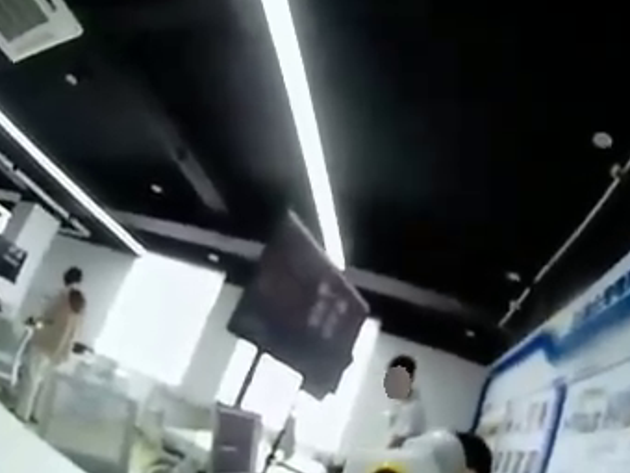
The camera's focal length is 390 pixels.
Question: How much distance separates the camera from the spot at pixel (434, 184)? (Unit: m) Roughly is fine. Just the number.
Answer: 2.7

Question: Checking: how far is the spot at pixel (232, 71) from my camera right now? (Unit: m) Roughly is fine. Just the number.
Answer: 2.3

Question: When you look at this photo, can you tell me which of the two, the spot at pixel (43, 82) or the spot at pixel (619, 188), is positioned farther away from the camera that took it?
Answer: spot at pixel (43, 82)

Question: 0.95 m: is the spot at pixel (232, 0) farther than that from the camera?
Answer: yes

